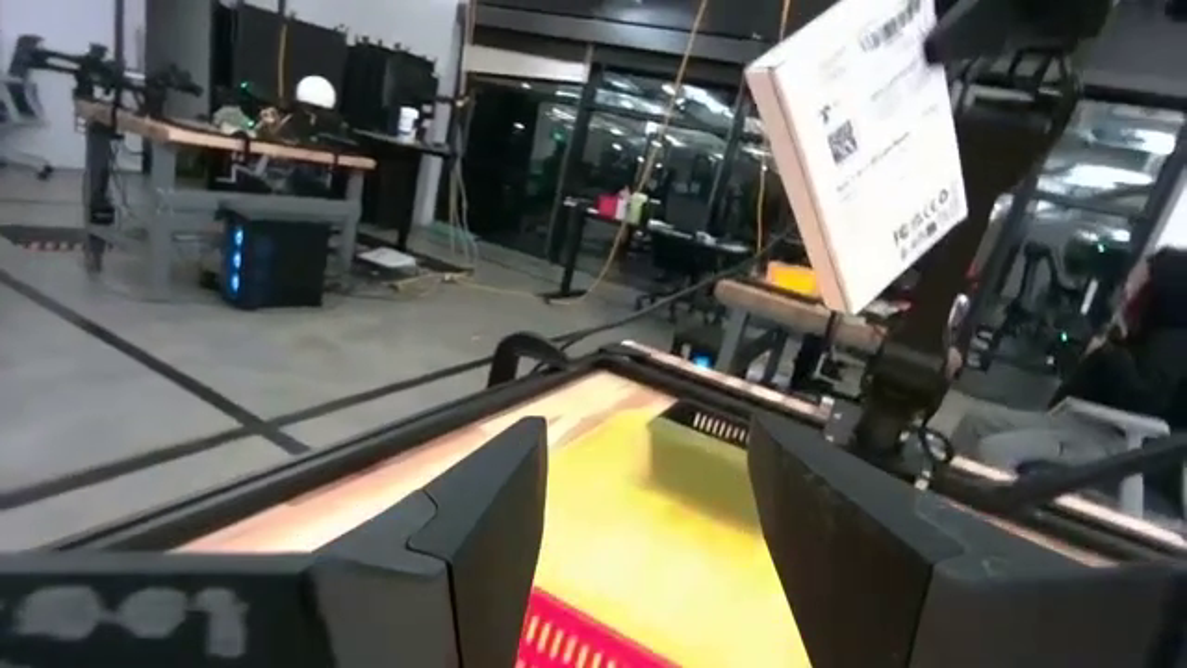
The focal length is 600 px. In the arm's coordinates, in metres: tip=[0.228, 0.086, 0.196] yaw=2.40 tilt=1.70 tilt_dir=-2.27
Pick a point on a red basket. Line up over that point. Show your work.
Red basket: pixel (566, 641)
Where the gripper would land: below the image
Offset right in the image ~ 0.012 m
Offset up in the image ~ 0.136 m
Image right, in the arm's axes = (cos(yaw), sin(yaw)) = (cos(2.40), sin(2.40)) = (-0.737, 0.675)
Image up, in the arm's axes = (-sin(yaw), cos(yaw)) = (-0.675, -0.737)
Move = offset right * image right + offset up * image up = 0.012 * (-0.737, 0.675) + 0.136 * (-0.675, -0.737) = (-0.101, -0.092) m
New position = tip + move = (0.228, 0.086) + (-0.101, -0.092) = (0.127, -0.006) m
Distance to move = sqrt((-0.101)**2 + (-0.092)**2) = 0.137 m
Lined up to begin with (within 0.02 m)? 0.137 >= 0.02, so no
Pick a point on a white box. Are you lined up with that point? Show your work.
White box: pixel (846, 86)
Where the gripper would land: below the image
Offset right in the image ~ 0.058 m
Offset up in the image ~ 0.137 m
Image right, in the arm's axes = (cos(yaw), sin(yaw)) = (cos(2.40), sin(2.40)) = (-0.737, 0.675)
Image up, in the arm's axes = (-sin(yaw), cos(yaw)) = (-0.675, -0.737)
Move = offset right * image right + offset up * image up = 0.058 * (-0.737, 0.675) + 0.137 * (-0.675, -0.737) = (-0.135, -0.062) m
New position = tip + move = (0.228, 0.086) + (-0.135, -0.062) = (0.093, 0.024) m
Distance to move = sqrt((-0.135)**2 + (-0.062)**2) = 0.149 m
Lined up (within 0.02 m)? 0.149 >= 0.02, so no
